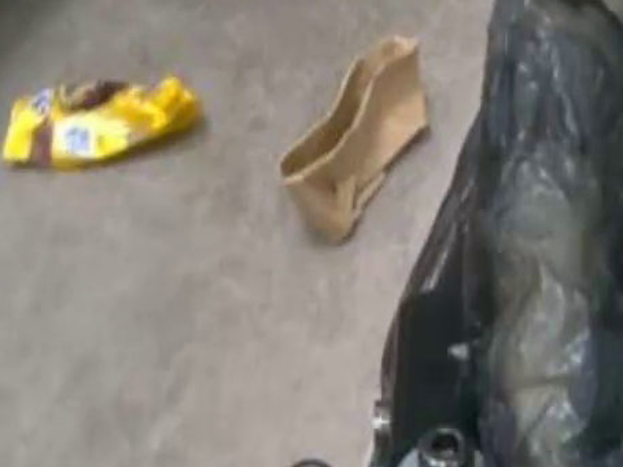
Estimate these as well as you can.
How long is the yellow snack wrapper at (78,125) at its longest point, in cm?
19.1 cm
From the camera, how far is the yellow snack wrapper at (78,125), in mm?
656 mm
